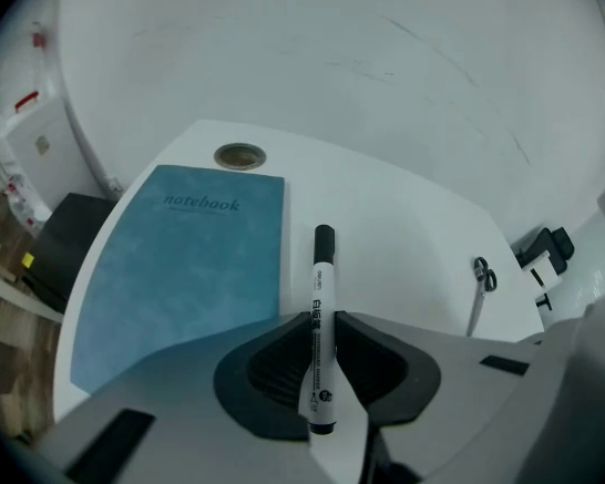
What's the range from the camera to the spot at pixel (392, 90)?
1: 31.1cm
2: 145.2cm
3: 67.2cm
1
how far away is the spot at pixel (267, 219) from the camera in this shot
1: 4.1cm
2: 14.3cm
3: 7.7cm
2
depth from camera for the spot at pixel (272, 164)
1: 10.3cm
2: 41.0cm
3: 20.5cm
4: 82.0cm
3
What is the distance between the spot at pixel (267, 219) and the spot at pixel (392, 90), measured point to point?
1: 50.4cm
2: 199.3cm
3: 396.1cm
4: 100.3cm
1
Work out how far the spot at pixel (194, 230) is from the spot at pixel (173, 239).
1.8cm
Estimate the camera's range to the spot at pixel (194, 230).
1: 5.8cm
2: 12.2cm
2
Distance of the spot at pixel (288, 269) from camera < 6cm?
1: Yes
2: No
2
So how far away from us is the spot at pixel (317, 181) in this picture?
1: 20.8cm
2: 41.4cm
1
